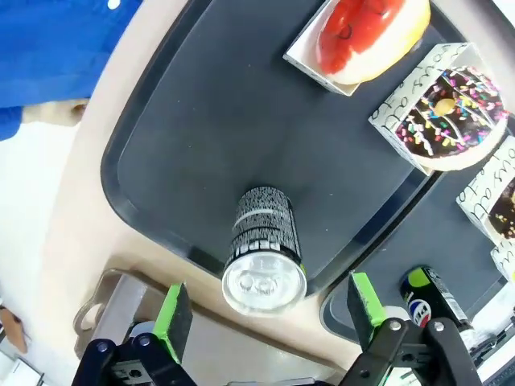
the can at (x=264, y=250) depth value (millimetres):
161
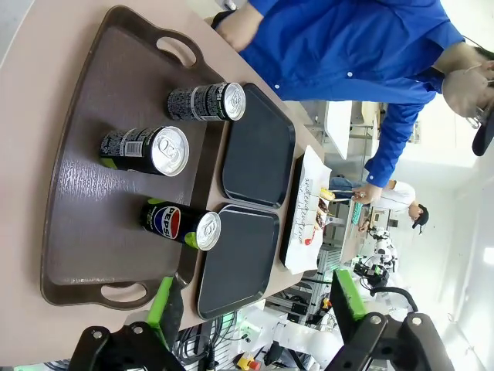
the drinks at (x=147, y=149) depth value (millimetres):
260
